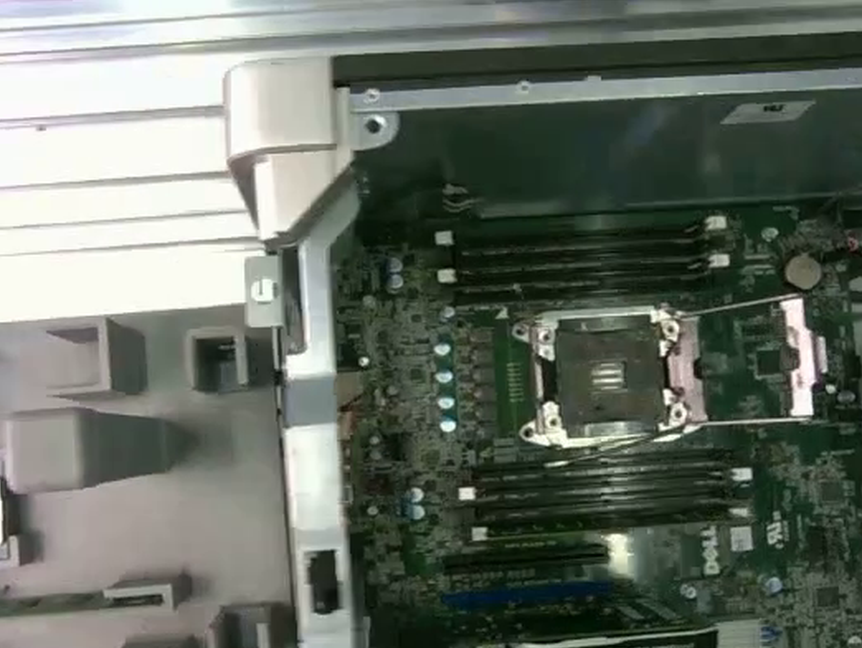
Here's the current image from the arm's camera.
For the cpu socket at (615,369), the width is 8.8 centimeters.
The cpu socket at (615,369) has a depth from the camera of 36.2 centimeters.
